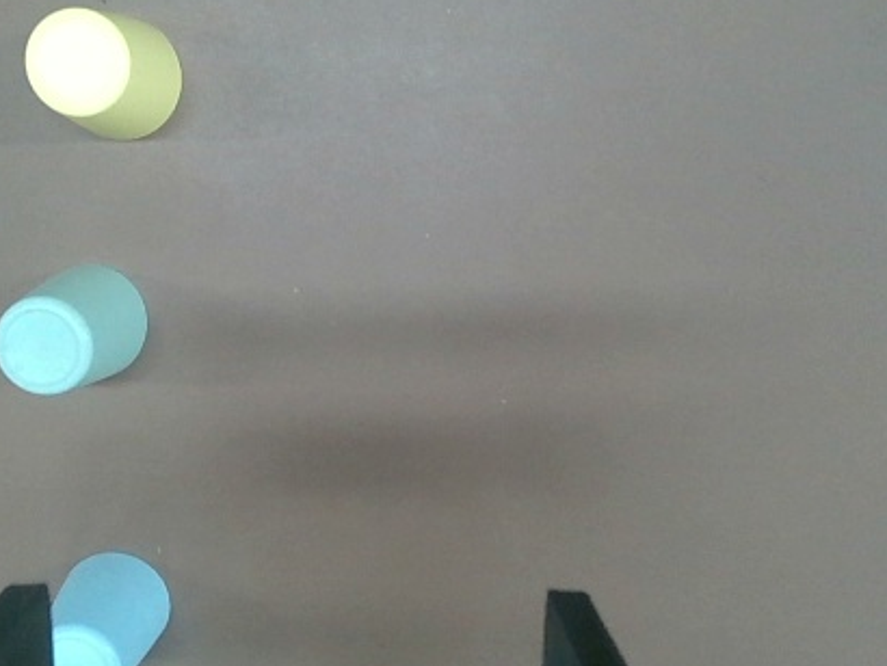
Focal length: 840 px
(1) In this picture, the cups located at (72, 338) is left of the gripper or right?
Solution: Left.
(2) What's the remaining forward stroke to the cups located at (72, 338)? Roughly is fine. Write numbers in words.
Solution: Thirty centimetres.
